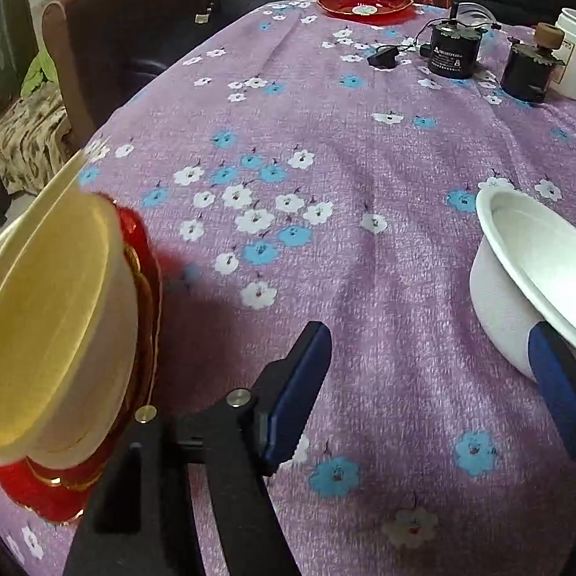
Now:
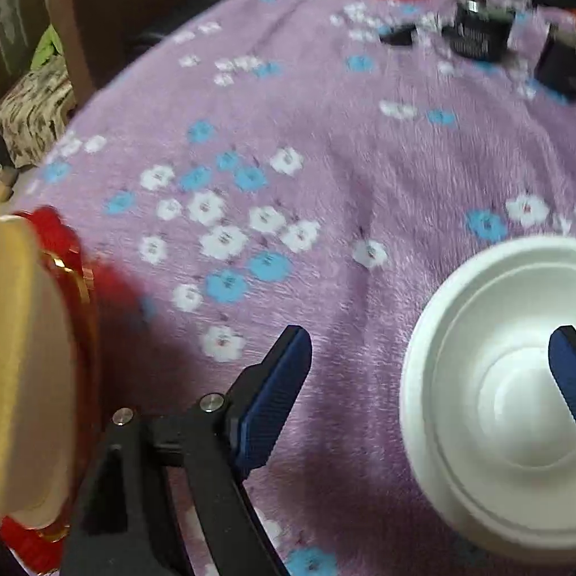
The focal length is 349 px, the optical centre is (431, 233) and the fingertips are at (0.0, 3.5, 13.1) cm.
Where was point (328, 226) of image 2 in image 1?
[340, 205]
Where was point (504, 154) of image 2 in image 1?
[475, 148]
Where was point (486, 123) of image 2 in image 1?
[461, 126]
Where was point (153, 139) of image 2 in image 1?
[180, 145]
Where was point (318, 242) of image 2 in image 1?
[332, 216]
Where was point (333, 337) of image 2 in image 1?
[350, 280]
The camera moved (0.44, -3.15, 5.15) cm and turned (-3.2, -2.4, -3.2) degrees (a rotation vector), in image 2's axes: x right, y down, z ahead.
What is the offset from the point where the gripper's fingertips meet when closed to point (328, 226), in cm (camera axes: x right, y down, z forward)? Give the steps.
Same point in image 1: (340, 205)
Lens distortion: small
Corrected for the turn = (340, 205) rotated by (3.2, 2.4, 3.2) degrees = (357, 181)
Shift in y = 181 - 226 = -45 px
Pixels from centre = 181 - 233 = -52 px
Depth = (focal length × move down - pixels from centre × move ahead) / shift = (349 × (-3.15) - (-52) × 5.15) / (-45) = (-1099.35 - (-267.8)) / (-45) = -831.55 / (-45) = 18.5 cm
Right of the camera = (x - centre x) × depth / focal length = (328 - 431) × 18.5 / 349 = -5.5 cm
Down from the camera = (y - centre y) × depth / focal length = (226 - 233) × 18.5 / 349 = -0.4 cm
Offset = (right, down, depth) - fingertips = (-5.5, -0.4, 18.5) - (0.0, 3.5, 13.1) = (-5.5, -3.9, 5.4) cm
Between the fingers? no
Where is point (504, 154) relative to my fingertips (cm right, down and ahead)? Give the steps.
Same point in image 1: (475, 148)
Lens distortion: small
Corrected for the turn = (475, 148) rotated by (3.2, 2.4, 3.2) degrees = (496, 129)
Shift in y = 129 - 154 = -25 px
Pixels from centre = 129 - 233 = -104 px
Depth = (focal length × move down - pixels from centre × move ahead) / shift = (349 × (-3.15) - (-104) × 5.15) / (-25) = (-1099.35 - (-535.6)) / (-25) = -563.75 / (-25) = 22.6 cm
Right of the camera ≈ 4.9 cm
Down from the camera ≈ -5.3 cm
Offset = (right, down, depth) - fingertips = (4.9, -5.3, 22.6) - (0.0, 3.5, 13.1) = (4.9, -8.8, 9.5) cm
Between the fingers? no
